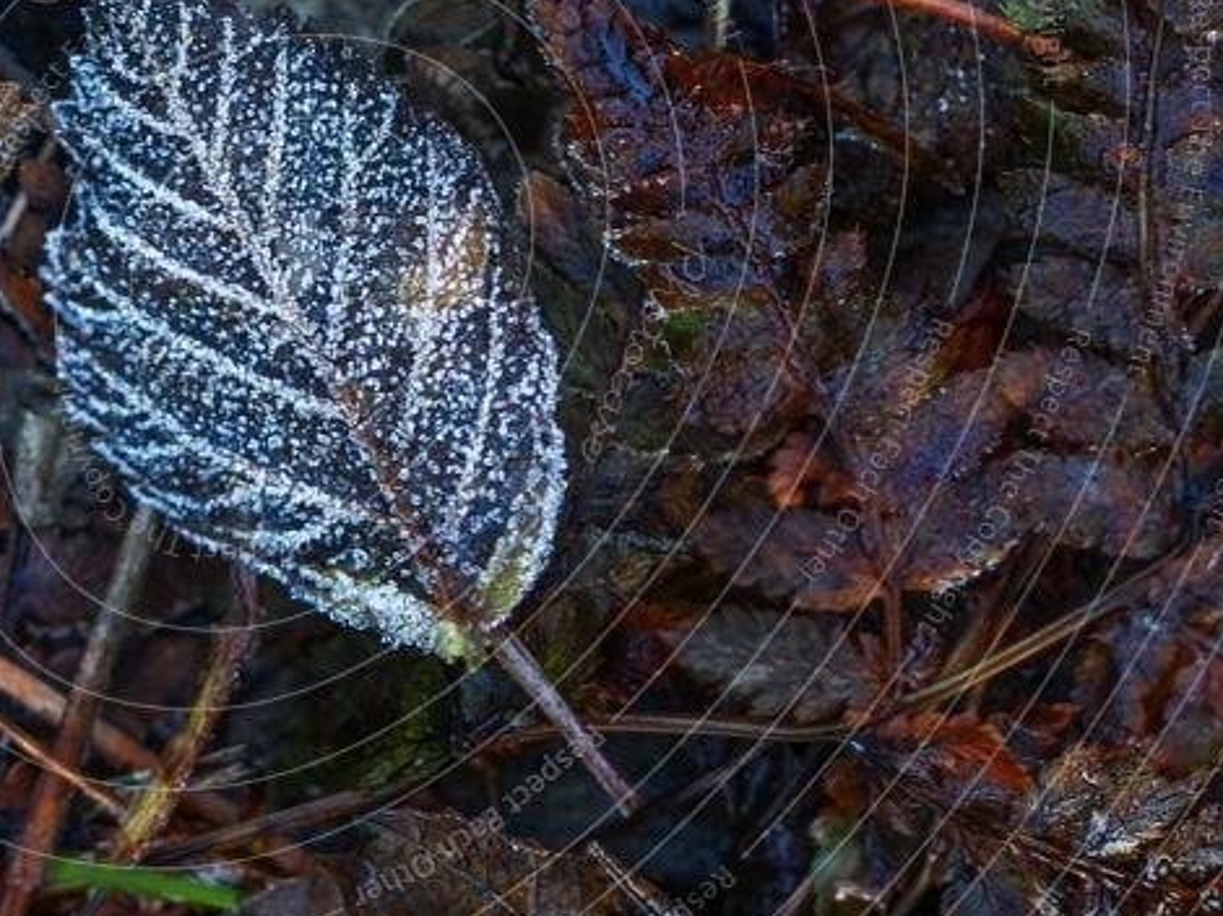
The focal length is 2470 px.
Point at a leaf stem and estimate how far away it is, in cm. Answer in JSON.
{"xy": [563, 719], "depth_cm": 19.9}
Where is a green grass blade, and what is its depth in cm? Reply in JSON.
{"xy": [141, 883], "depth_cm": 20.0}
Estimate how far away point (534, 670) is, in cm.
19.8
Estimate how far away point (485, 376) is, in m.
0.198
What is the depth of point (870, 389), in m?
0.197
